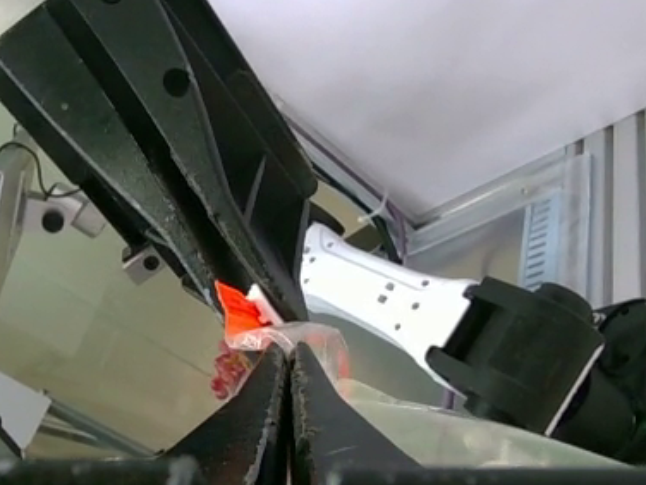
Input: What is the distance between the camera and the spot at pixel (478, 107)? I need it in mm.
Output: Looks like 662mm.
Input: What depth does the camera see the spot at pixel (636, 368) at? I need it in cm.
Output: Maybe 45.6cm.
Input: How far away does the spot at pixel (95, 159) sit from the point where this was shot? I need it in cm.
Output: Roughly 19.2cm.
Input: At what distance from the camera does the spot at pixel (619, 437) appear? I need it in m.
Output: Estimated at 0.423m.
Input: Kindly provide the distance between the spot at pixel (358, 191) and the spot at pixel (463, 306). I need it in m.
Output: About 0.358m.
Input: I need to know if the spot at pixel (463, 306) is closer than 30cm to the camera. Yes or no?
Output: no
